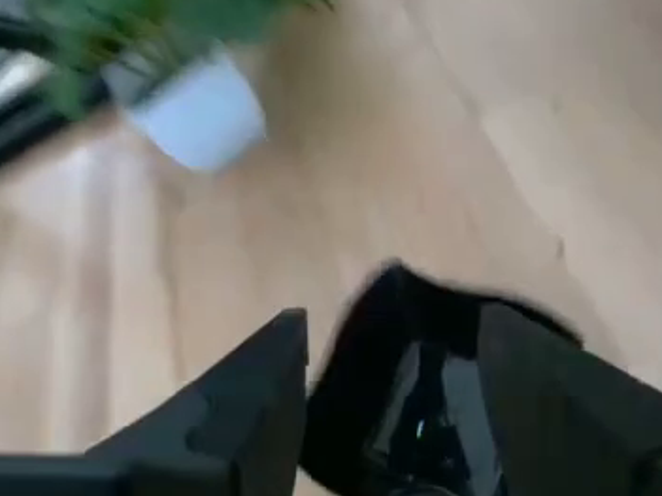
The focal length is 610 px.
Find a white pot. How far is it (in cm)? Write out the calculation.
Position in the image: (198, 115)
Opposite edges: (161, 147), (250, 87)
Apparent size = sqrt((250 - 161)**2 + (147 - 87)**2) = 107 px
Real size ~ 6.2 cm
Depth = focal length * real size / apparent size = 610 * 6.2 / 107 = 35.3 cm
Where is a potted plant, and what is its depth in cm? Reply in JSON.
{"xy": [148, 17], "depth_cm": 30.7}
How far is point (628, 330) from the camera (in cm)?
22.6
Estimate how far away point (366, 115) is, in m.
0.356
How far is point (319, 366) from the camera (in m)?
0.276
